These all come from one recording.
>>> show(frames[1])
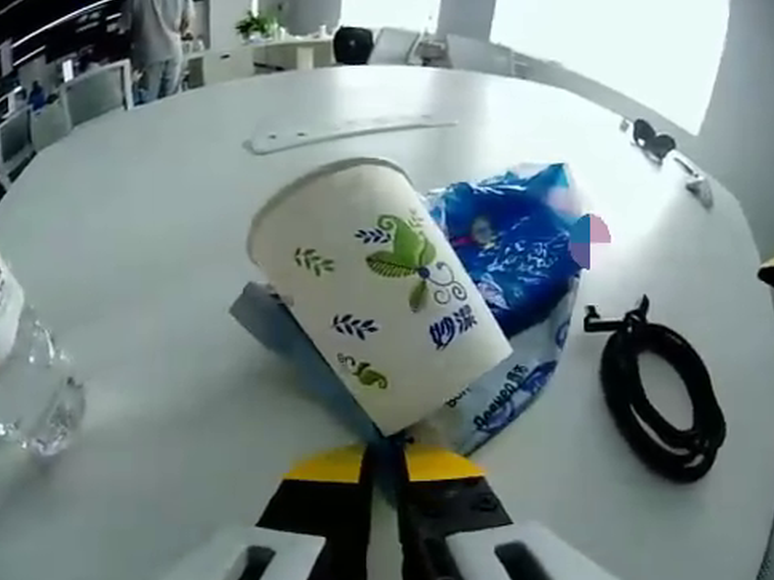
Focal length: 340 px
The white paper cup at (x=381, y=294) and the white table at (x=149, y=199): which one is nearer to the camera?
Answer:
white paper cup
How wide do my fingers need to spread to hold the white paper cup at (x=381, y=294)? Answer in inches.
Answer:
2.1
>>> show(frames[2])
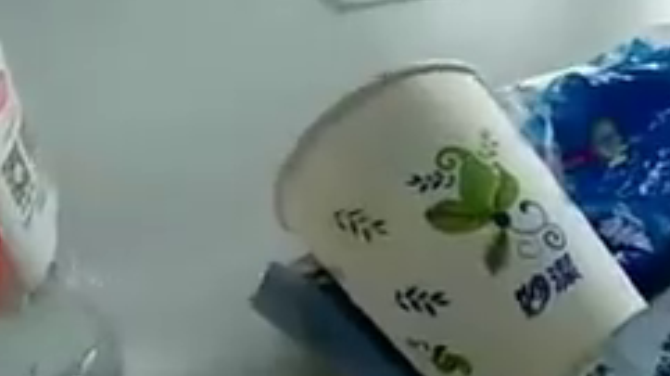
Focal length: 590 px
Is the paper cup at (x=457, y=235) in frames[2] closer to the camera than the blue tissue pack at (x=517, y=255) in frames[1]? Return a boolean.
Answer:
True
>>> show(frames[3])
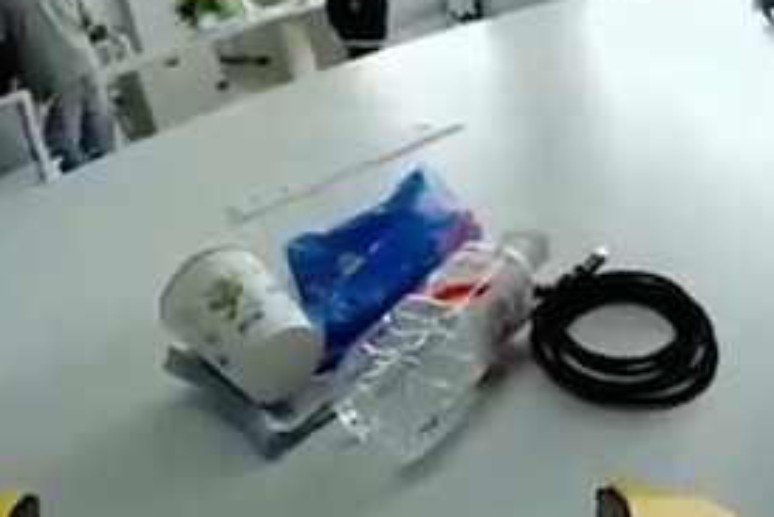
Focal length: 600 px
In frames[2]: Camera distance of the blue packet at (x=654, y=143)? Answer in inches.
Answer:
8.3
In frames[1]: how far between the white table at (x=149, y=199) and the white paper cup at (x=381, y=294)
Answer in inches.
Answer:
10.7
